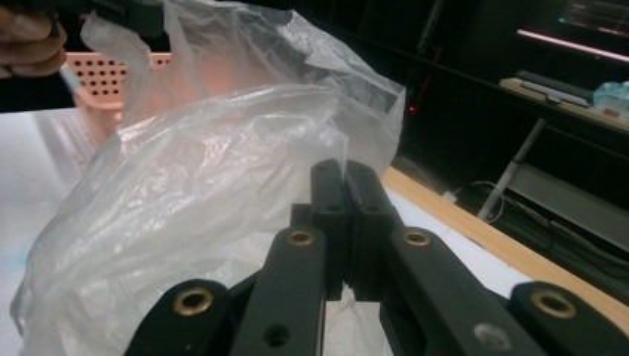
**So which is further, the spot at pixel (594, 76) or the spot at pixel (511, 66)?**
The spot at pixel (511, 66) lies farther out.

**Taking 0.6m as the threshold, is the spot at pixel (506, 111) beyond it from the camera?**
yes

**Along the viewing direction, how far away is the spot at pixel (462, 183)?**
It's 1.79m away.

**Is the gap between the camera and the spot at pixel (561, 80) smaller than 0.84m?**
no

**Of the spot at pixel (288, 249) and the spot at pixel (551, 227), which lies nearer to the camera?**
Closer: the spot at pixel (288, 249)

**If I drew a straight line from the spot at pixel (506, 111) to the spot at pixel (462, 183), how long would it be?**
It comes to 0.44m.

